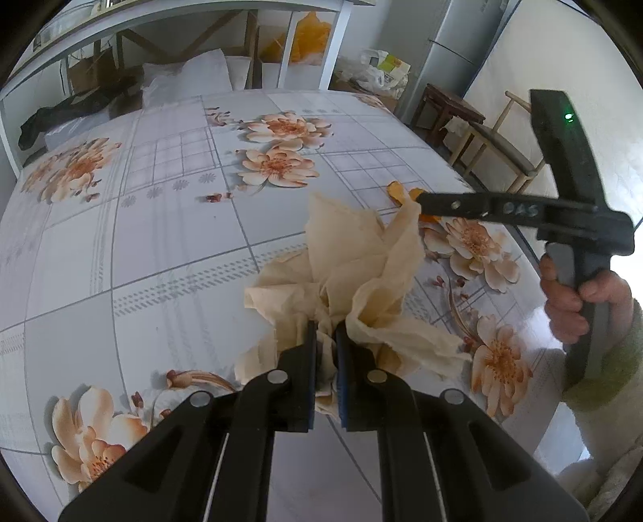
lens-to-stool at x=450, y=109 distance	1007 millimeters.
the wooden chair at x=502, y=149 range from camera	823 millimeters.
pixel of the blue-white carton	Not in this picture.
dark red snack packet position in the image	Not found.
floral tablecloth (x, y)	x=161, y=241
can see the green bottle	No.
